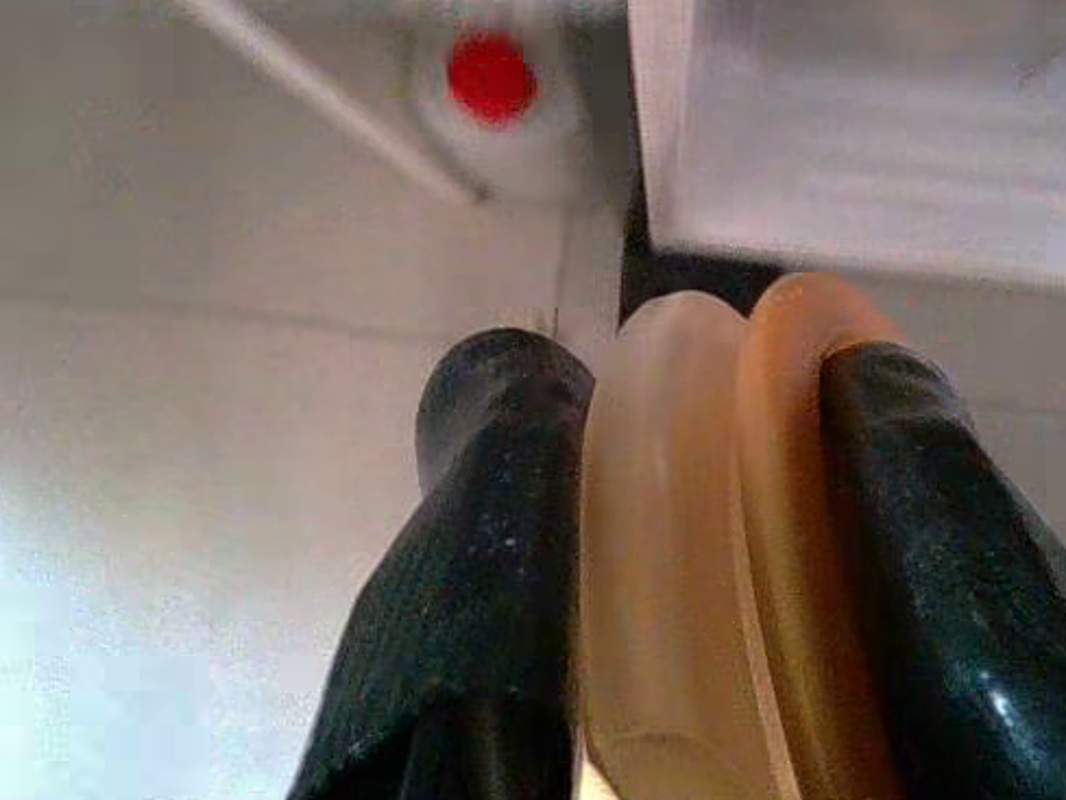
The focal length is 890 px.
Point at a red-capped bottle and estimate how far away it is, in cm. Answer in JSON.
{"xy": [495, 75], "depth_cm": 47.1}
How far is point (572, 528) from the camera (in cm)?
6.9
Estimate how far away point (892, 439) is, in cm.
7.3
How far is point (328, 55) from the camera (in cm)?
41.4
